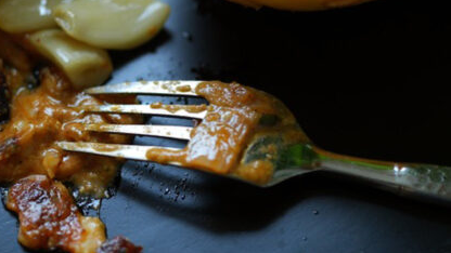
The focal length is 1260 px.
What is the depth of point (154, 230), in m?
0.283
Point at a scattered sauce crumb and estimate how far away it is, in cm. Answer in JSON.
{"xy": [52, 217], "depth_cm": 28.2}
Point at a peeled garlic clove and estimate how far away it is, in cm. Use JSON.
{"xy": [113, 17], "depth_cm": 31.6}
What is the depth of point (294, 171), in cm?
28.2
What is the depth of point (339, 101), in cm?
30.2
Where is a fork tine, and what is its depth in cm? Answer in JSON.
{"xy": [147, 109], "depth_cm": 29.5}
